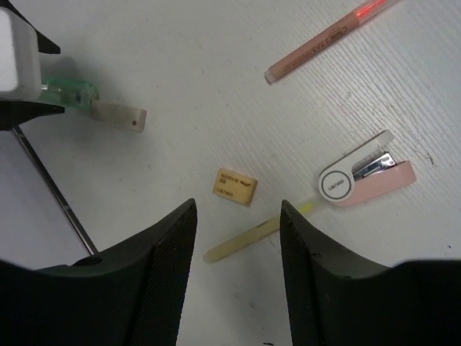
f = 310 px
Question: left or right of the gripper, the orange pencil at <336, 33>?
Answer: right

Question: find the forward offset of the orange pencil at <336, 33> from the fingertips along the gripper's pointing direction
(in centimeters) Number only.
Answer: 15.1

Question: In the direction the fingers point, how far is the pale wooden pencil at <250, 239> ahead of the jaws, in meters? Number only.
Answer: 0.040

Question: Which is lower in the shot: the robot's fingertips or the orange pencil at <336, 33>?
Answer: the robot's fingertips

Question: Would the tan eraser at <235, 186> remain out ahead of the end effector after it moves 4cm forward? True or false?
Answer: true

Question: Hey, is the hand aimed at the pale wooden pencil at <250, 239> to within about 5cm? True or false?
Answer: false

